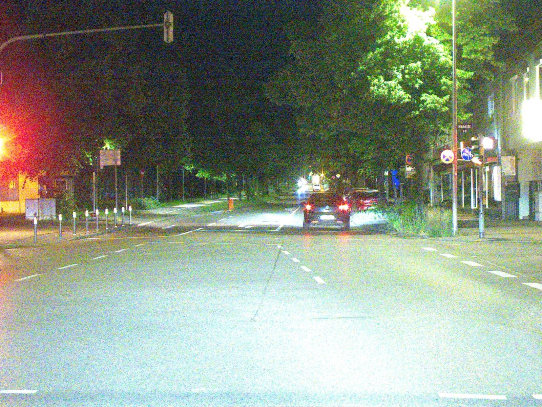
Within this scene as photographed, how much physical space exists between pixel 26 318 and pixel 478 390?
250 inches

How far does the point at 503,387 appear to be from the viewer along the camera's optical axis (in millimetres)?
9009

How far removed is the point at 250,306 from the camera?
14994 mm

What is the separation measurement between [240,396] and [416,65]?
3120 centimetres

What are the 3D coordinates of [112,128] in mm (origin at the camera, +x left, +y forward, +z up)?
(8098, 59474, 3828)

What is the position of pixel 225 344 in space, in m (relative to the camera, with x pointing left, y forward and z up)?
(0.44, 11.18, -1.35)

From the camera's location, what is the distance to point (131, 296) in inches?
639

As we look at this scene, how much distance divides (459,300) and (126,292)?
4.75 metres

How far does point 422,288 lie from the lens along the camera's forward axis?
18.2 metres

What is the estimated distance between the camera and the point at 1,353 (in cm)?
1058

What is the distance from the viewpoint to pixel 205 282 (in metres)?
18.9

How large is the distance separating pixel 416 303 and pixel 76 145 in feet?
149

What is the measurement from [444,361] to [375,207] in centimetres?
5173

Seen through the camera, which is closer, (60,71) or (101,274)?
(101,274)

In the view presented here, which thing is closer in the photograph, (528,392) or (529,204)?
(528,392)

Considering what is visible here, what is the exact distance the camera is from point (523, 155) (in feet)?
168

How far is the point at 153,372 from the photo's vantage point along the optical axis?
9.57m

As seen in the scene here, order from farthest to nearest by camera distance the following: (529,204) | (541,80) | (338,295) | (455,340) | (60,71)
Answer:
1. (60,71)
2. (529,204)
3. (541,80)
4. (338,295)
5. (455,340)

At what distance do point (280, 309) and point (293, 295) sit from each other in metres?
2.07

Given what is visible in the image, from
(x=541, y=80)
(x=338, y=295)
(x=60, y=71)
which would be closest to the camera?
(x=338, y=295)

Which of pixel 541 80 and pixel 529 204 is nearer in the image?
pixel 541 80

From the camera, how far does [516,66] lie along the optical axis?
51.1 meters

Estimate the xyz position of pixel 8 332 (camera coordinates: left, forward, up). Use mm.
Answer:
(2727, 12082, -1331)
